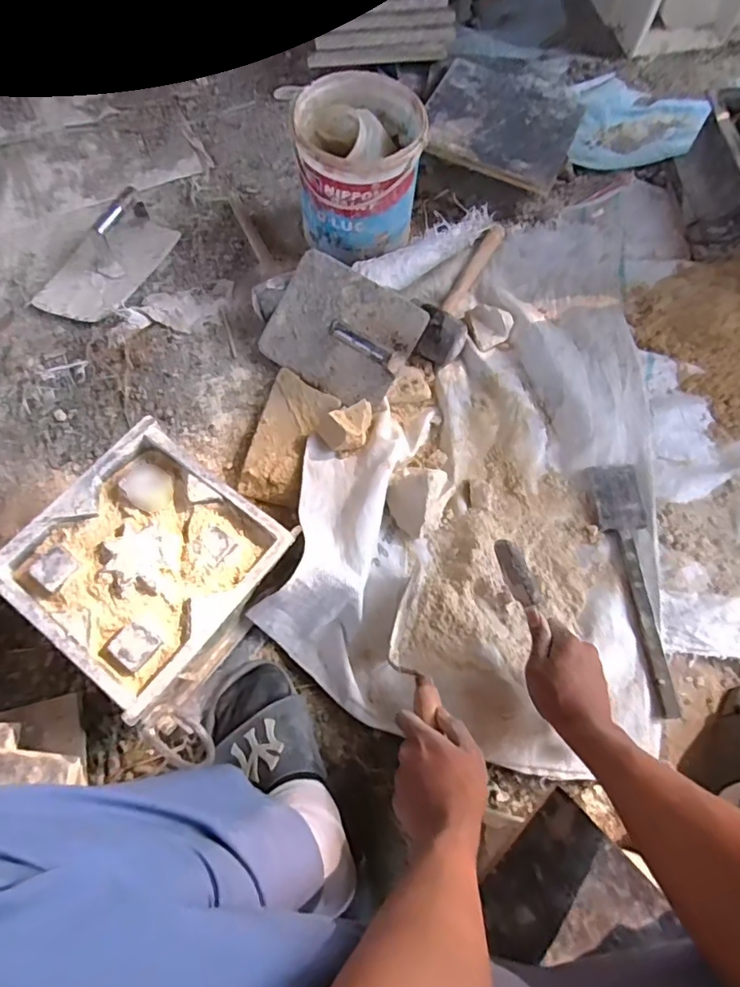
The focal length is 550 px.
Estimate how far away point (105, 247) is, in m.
0.81
